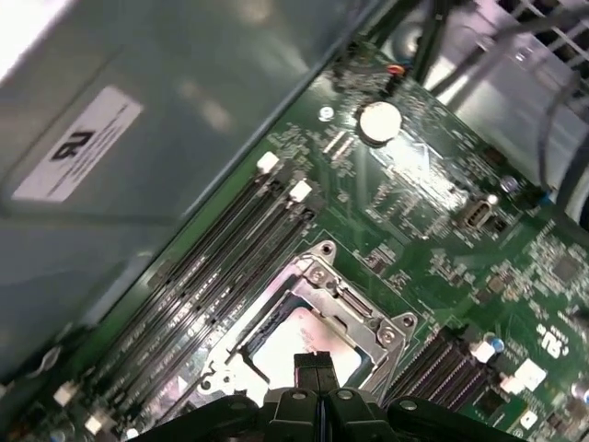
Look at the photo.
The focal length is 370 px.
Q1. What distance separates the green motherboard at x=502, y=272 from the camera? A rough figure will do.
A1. about 0.19m

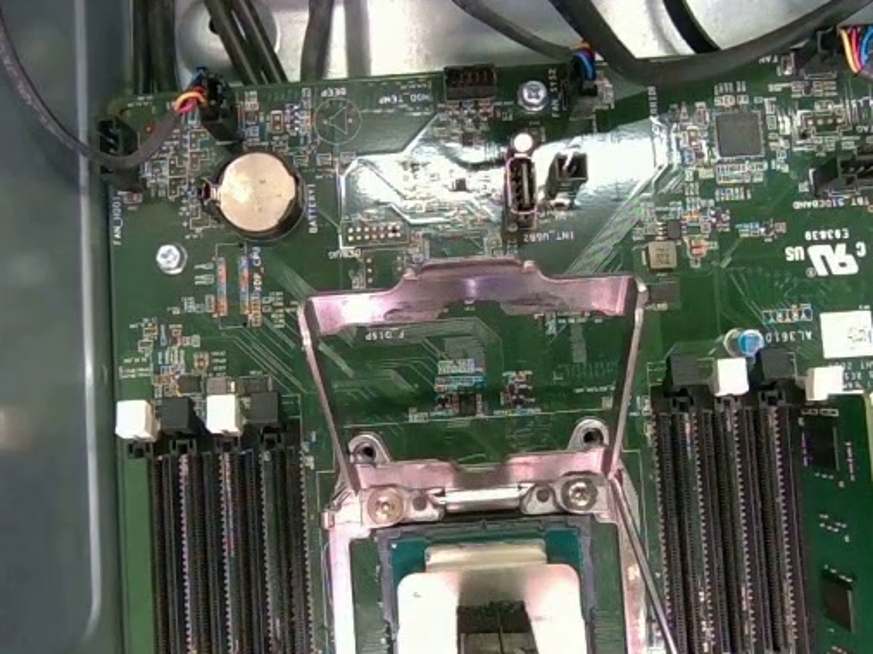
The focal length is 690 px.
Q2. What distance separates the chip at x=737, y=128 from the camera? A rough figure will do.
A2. about 0.17m

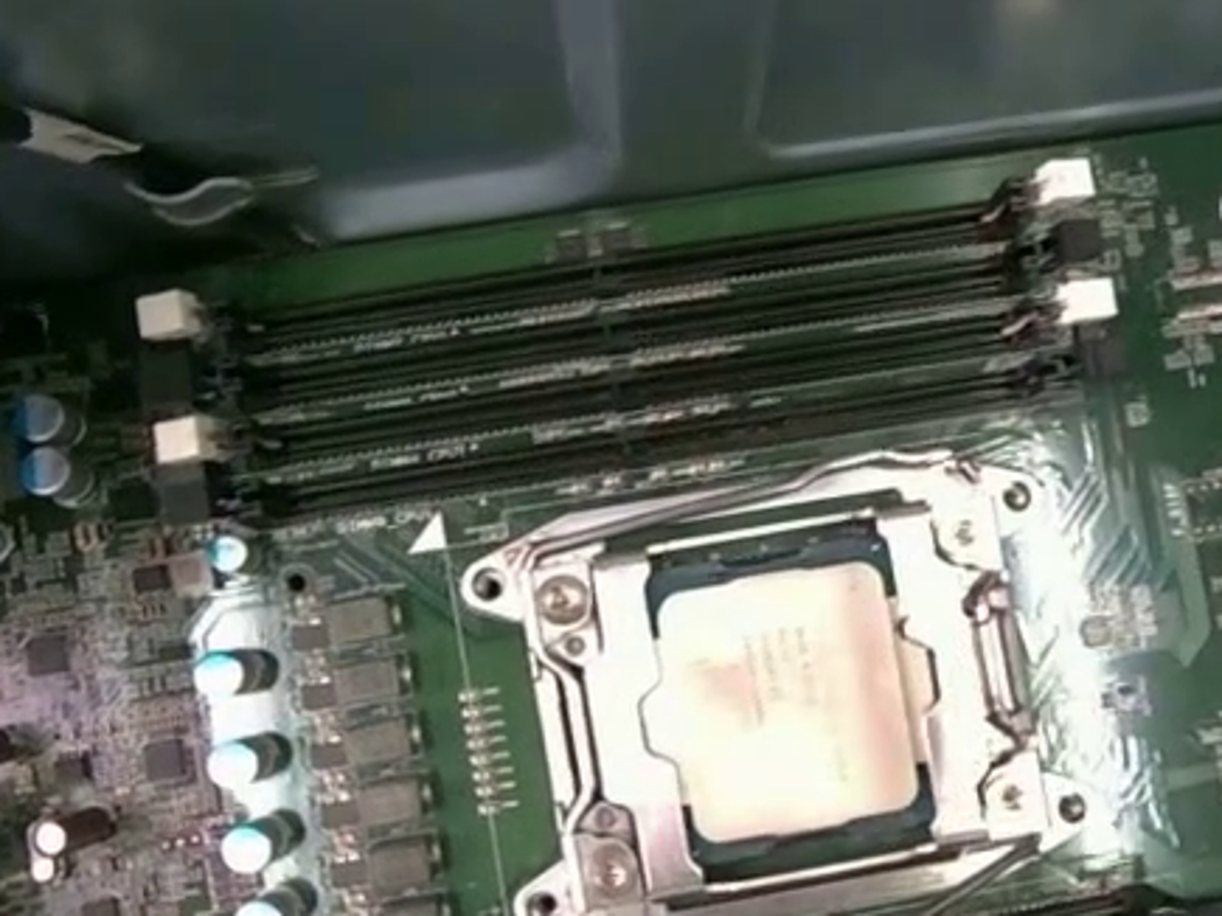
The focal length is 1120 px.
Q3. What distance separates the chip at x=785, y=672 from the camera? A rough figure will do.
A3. about 0.19m

